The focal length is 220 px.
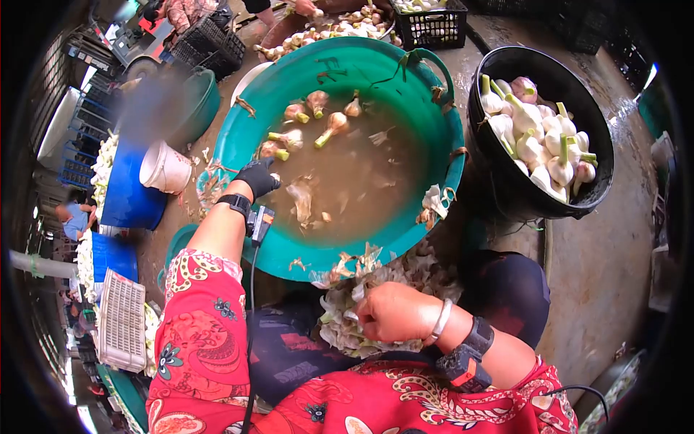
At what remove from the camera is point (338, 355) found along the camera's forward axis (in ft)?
1.323

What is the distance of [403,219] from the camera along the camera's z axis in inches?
16.64

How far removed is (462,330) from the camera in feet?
0.619

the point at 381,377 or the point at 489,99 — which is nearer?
the point at 381,377

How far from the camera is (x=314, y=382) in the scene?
192mm

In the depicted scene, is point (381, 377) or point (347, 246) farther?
point (347, 246)

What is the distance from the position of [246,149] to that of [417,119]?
0.436 meters

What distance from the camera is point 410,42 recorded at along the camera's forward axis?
732 mm

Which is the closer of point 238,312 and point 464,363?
point 464,363

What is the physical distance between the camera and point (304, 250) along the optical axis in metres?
0.453

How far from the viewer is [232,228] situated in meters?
0.284

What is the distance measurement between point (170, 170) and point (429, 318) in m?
1.236

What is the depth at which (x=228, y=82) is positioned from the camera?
110.6 centimetres

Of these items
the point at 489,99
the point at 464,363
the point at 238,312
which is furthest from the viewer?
the point at 489,99

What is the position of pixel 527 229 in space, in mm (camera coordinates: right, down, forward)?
(597, 66, 547)

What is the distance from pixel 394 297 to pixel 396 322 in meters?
0.029

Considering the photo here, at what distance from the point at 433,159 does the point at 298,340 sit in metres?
0.447

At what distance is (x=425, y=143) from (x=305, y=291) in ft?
1.732

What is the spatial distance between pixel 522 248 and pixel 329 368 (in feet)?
2.182

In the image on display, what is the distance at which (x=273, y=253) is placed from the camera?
47.0 cm

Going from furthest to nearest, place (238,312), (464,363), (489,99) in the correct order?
(489,99)
(238,312)
(464,363)

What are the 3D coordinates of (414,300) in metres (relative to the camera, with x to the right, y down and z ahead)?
(0.077, 0.101, 0.224)

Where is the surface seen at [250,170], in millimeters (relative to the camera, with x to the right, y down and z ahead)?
(-182, -73, 391)
